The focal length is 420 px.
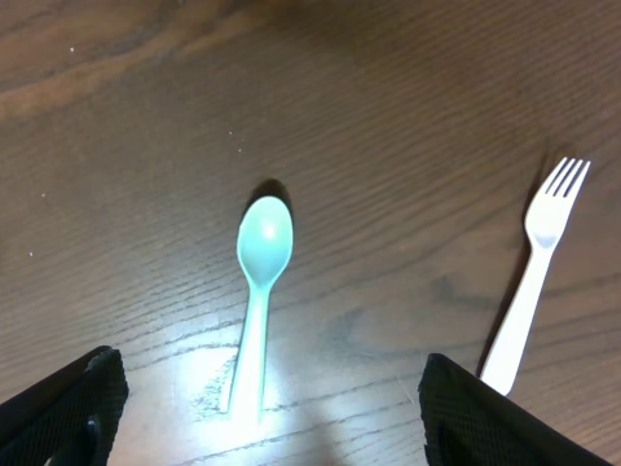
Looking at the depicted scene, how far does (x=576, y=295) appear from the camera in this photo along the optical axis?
0.942 feet

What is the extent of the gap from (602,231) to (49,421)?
1.022ft

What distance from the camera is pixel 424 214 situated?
264mm

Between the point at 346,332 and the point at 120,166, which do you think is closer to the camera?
the point at 120,166

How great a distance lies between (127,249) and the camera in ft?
0.811

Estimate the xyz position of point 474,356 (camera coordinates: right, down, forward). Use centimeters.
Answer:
(10.7, 8.1, 28.8)

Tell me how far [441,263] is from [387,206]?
2.01 inches

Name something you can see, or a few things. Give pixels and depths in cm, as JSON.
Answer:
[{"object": "mint spoon", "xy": [260, 280], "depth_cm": 25.0}]

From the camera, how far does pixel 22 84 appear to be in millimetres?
221

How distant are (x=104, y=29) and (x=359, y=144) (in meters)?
0.158

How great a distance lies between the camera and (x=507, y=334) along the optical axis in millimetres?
281

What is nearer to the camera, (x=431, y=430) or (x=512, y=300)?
(x=431, y=430)

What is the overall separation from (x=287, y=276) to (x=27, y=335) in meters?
0.171

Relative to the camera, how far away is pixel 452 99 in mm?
252

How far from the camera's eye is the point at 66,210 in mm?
238

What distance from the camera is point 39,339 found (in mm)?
252

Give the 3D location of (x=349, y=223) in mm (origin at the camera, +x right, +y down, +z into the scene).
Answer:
(23, -6, 260)

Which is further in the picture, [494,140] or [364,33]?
[494,140]
